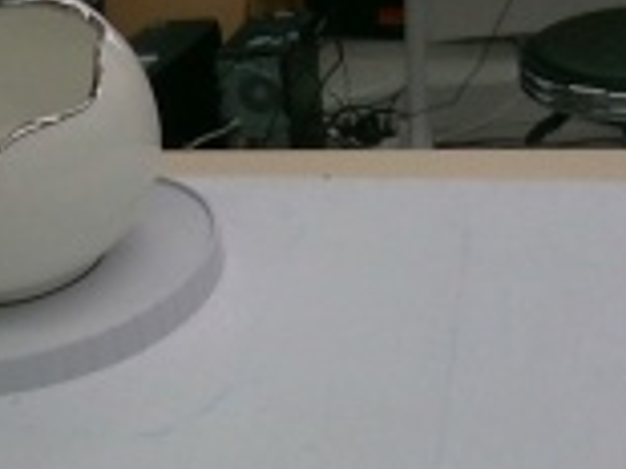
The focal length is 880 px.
Find a stand and give the pixel. Answer "unknown" if you can't see it.
(38, 333)
I wonder if point (498, 38) is further away from the camera than point (159, 430).
yes
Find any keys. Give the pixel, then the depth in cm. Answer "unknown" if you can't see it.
unknown
dist point (591, 155) to point (268, 192)?
17.3 cm
